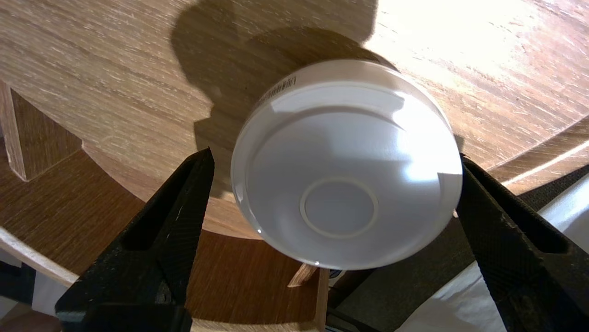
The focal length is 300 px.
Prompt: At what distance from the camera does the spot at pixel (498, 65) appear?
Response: Estimated at 121 mm.

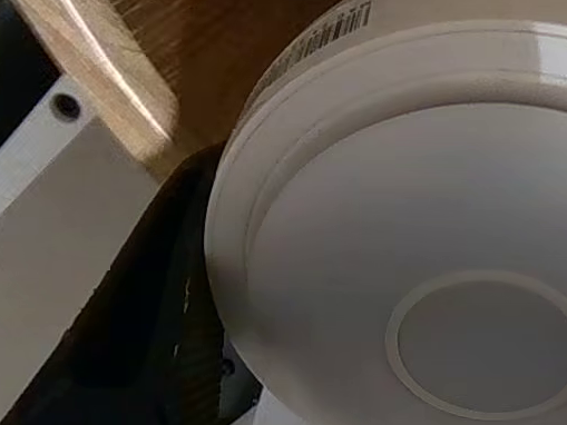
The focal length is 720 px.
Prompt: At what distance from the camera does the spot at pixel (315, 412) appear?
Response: Estimated at 101 mm.

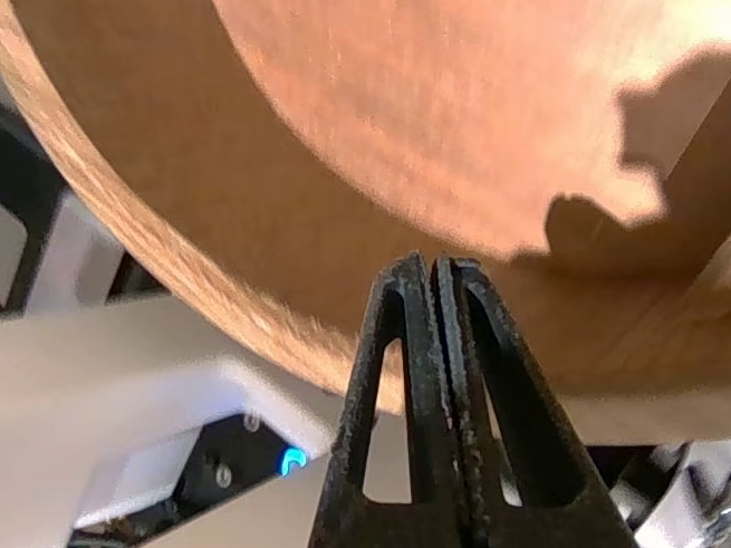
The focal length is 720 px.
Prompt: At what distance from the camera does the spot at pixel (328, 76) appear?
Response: Estimated at 303 mm.

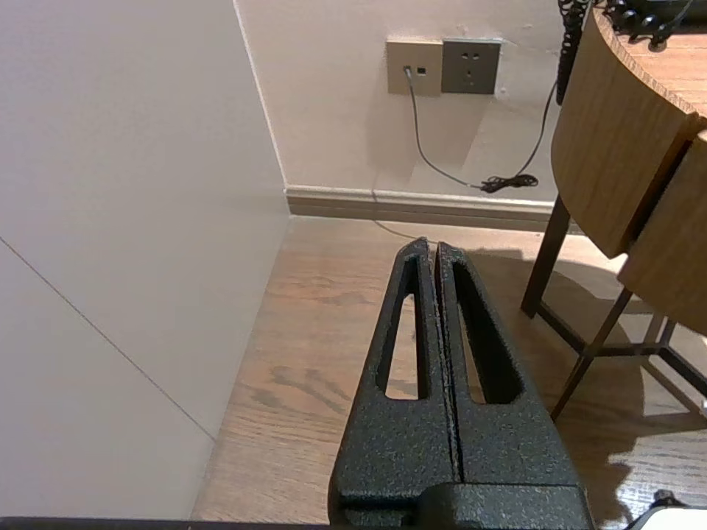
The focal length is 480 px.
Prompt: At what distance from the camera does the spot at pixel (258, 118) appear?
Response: Estimated at 791 mm.

